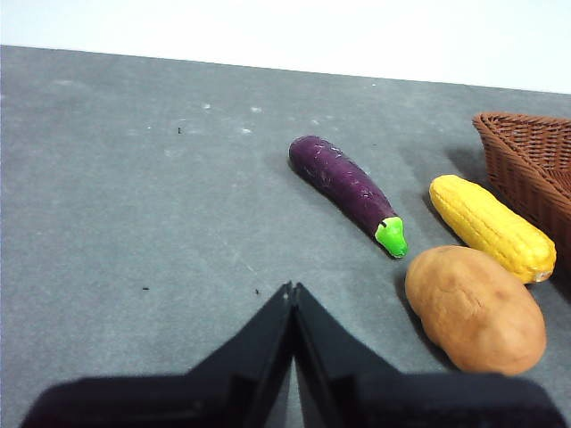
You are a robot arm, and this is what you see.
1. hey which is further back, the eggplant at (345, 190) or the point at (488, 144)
The point at (488, 144).
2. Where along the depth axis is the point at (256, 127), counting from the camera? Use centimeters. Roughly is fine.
About 51 cm.
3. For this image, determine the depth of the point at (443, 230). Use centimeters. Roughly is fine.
About 37 cm.
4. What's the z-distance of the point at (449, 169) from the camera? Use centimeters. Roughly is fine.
About 48 cm.
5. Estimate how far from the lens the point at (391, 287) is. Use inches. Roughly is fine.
About 12 in.
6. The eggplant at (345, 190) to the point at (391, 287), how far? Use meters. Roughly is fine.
About 0.10 m.
